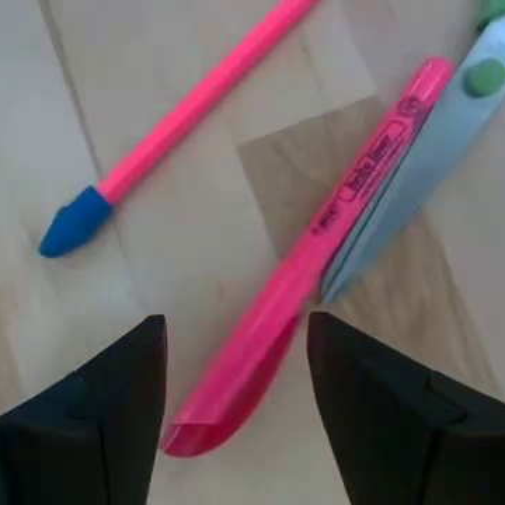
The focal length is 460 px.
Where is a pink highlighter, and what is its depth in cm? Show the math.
Position in the image: (220, 404)
Edge pixels: (186, 456), (449, 61)
Size in the image = √((449 - 186)² + (456 - 61)²) = 475 px
True size ≈ 13.8 cm
Depth = focal length · true size / size in the image = 460 · 13.8 / 475 = 13.4 cm
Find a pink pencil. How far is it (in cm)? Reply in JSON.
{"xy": [80, 218], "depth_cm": 13.5}
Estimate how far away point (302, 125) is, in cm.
14.0
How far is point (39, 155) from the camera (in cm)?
14.5
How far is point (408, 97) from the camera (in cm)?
13.3
